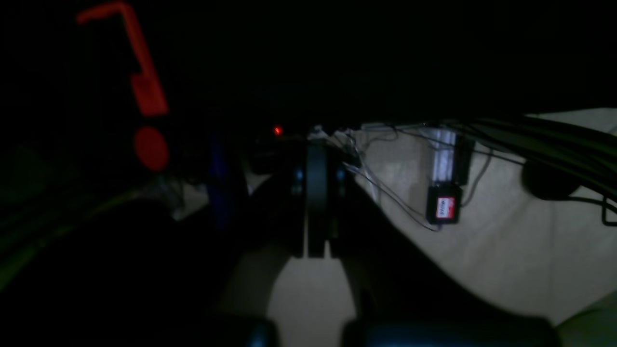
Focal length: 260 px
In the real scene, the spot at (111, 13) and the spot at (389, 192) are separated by 93.2 centimetres, point to point.
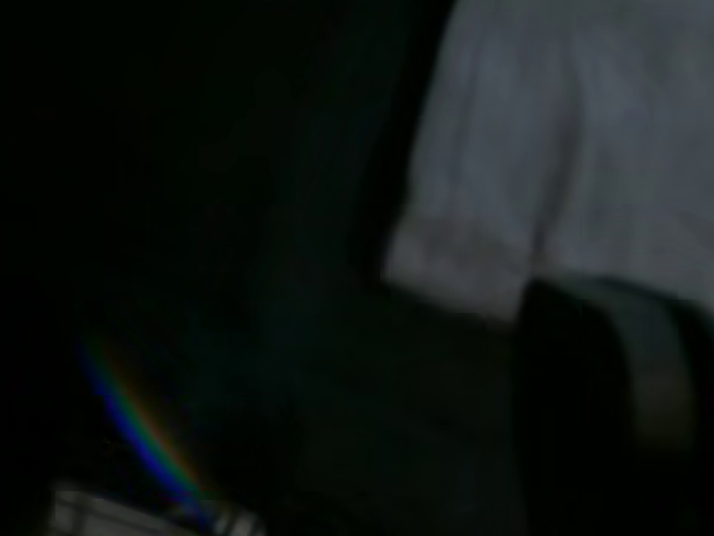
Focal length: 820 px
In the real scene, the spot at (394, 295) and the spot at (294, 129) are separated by 3.6 centimetres, point to point.
